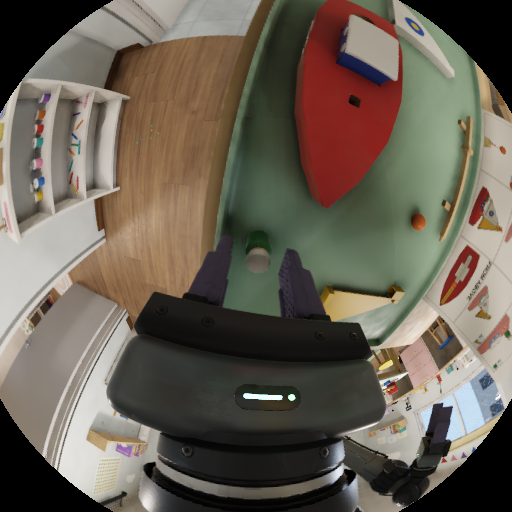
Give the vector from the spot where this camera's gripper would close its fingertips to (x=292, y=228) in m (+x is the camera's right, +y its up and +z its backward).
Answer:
(0.036, 0.028, -0.021)

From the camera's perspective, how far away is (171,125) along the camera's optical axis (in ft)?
2.251

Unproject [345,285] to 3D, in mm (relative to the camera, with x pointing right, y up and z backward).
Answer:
(118, -39, -210)

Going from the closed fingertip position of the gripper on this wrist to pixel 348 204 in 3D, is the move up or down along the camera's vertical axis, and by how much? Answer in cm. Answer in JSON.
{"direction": "up", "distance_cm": 5.3}

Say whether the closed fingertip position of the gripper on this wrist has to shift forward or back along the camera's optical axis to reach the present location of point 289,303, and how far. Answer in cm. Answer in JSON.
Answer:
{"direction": "back", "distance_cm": 4.3}

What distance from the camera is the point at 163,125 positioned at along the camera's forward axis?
0.681 m

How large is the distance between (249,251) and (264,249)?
0.050ft

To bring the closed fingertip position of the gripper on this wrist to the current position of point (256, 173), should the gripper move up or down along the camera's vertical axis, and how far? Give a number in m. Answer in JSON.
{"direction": "up", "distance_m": 0.075}

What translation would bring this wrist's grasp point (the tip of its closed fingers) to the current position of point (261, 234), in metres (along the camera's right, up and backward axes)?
(0.004, 0.021, -0.013)

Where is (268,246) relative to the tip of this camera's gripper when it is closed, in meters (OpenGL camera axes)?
(0.010, 0.009, -0.004)

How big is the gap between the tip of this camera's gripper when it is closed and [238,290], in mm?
80

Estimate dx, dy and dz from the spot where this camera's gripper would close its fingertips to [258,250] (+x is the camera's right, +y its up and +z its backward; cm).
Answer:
(0.1, 0.5, 1.2)

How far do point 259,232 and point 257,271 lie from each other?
43mm

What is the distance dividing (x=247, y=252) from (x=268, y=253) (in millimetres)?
19

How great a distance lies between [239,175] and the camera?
14.9cm

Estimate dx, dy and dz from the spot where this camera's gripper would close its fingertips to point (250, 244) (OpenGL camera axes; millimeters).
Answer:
(-6, 11, -3)

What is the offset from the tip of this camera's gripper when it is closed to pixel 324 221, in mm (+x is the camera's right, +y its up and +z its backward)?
(69, 36, -15)

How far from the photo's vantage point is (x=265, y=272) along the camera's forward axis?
20.2 centimetres

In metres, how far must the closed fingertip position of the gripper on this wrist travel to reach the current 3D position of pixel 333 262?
0.098

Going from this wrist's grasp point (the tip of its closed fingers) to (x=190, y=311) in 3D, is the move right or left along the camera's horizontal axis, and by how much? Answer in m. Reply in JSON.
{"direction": "left", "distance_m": 0.025}
